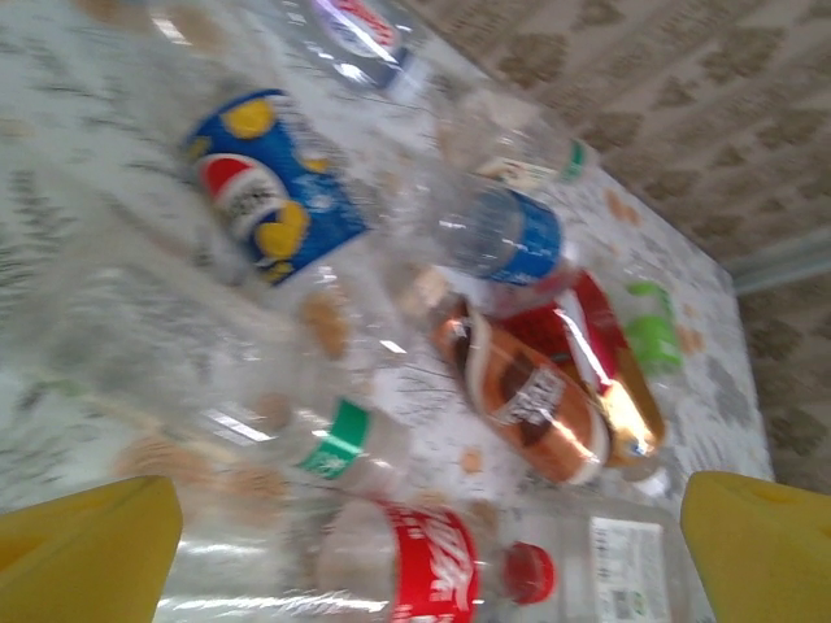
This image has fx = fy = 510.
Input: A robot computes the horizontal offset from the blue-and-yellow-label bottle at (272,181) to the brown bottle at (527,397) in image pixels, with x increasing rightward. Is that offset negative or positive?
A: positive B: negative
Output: A
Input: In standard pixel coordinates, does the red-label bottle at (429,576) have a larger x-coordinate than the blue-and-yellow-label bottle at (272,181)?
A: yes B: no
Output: A
